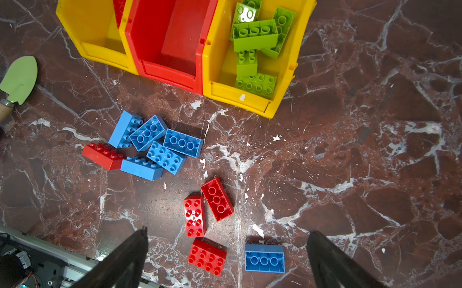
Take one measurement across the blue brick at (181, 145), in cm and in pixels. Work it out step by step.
Physical size ≈ 3.3 cm
Endpoints: (179, 152), (185, 134)
Apparent size = √((185 - 179)² + (152 - 134)²) = 19 px
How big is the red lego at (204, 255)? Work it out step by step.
Physical size ≈ 6.3 cm
Endpoints: (190, 249), (223, 265)
Apparent size = √((223 - 190)² + (265 - 249)²) = 37 px
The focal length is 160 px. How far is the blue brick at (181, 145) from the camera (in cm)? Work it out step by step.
Depth = focal length · physical size / apparent size = 160 · 3.3 / 19 = 27.8 cm
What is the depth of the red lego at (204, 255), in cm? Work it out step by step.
Depth = focal length · physical size / apparent size = 160 · 6.3 / 37 = 27.2 cm
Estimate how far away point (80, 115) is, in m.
0.337
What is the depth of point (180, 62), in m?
0.303
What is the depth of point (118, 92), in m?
0.325
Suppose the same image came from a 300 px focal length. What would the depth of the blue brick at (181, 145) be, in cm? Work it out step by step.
Depth = focal length · physical size / apparent size = 300 · 3.3 / 19 = 52.1 cm
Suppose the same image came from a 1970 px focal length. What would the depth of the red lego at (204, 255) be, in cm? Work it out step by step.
Depth = focal length · physical size / apparent size = 1970 · 6.3 / 37 = 335.4 cm
